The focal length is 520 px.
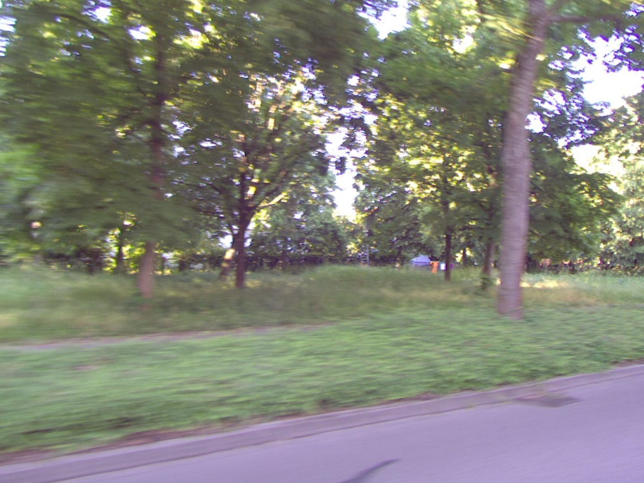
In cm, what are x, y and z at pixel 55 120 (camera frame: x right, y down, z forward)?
(-443, -192, 863)

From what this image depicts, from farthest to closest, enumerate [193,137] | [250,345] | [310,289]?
1. [310,289]
2. [193,137]
3. [250,345]

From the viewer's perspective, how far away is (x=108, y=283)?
1527cm

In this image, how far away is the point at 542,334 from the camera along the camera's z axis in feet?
26.3

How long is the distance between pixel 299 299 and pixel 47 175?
6586 mm

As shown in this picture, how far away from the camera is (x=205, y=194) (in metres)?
21.8

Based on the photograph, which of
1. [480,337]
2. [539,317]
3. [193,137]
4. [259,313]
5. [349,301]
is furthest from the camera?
[349,301]

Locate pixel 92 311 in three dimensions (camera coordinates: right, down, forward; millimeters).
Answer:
(-4541, 1341, 10181)

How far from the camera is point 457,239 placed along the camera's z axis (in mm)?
30643

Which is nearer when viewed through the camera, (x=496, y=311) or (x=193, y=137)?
(x=496, y=311)

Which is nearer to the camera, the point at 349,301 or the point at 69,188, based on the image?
the point at 69,188

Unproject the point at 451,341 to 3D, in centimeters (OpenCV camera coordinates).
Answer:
(177, 133, 723)

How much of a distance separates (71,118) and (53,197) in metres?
1.29

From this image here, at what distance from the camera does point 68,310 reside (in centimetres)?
1015

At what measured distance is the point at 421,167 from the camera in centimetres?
1948

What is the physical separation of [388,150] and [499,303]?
34.2 feet

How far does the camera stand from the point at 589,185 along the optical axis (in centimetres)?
1761

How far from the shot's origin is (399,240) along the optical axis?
120 feet

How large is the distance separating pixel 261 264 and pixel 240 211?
63.5ft

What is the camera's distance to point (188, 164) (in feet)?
40.3

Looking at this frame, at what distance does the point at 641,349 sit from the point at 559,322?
166 centimetres

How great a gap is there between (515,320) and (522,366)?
1660mm

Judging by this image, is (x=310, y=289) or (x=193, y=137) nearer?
(x=193, y=137)
